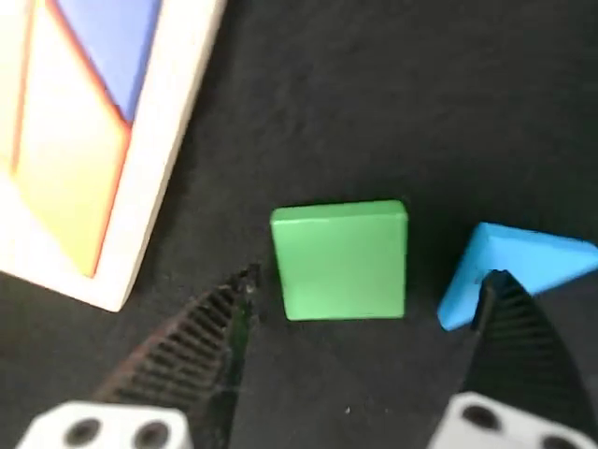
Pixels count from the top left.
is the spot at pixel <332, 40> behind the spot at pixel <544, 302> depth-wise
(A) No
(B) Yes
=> A
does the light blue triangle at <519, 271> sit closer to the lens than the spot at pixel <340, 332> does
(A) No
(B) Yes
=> B
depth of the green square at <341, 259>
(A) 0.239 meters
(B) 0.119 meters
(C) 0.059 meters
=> B
